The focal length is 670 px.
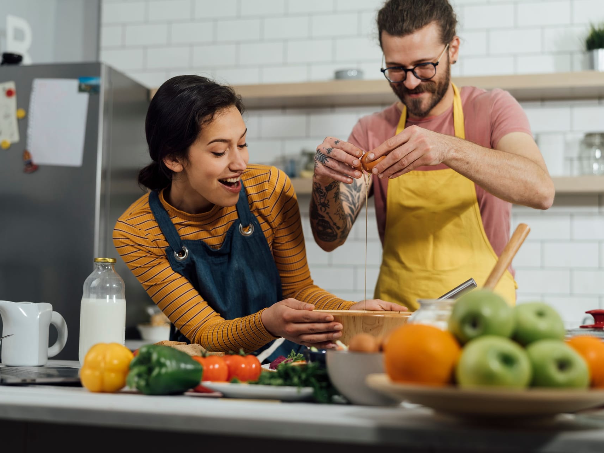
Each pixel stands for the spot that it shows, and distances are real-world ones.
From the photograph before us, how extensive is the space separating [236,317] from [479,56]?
2.15 metres

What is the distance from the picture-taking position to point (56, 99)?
3.12 metres

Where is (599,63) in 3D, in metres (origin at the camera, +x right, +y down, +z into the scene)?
(1.37, -0.75, 3.09)

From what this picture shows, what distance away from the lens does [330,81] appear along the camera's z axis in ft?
10.9

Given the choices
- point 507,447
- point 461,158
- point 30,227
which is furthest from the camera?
point 30,227

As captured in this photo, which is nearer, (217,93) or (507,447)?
(507,447)

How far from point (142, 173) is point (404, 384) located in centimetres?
132

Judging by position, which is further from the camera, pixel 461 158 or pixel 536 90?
pixel 536 90

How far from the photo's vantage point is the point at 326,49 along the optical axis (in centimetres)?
353

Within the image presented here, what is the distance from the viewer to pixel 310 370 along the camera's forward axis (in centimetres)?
105

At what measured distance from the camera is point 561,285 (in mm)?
3192

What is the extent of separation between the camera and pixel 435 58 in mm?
1955

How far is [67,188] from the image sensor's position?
3075 millimetres

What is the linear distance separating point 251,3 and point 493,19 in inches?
50.0

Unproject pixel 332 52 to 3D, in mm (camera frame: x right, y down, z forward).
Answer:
(159, -912, 3527)

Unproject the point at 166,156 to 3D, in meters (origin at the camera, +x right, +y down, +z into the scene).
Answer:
(-0.37, -0.19, 1.82)

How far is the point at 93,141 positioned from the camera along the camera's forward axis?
10.0 feet

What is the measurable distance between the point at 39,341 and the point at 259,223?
657 mm

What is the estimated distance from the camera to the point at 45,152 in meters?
3.11

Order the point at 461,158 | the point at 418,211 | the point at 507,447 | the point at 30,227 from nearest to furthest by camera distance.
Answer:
1. the point at 507,447
2. the point at 461,158
3. the point at 418,211
4. the point at 30,227

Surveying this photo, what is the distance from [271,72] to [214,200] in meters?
1.99

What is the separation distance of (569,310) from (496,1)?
1551 millimetres

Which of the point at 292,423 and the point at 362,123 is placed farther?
the point at 362,123
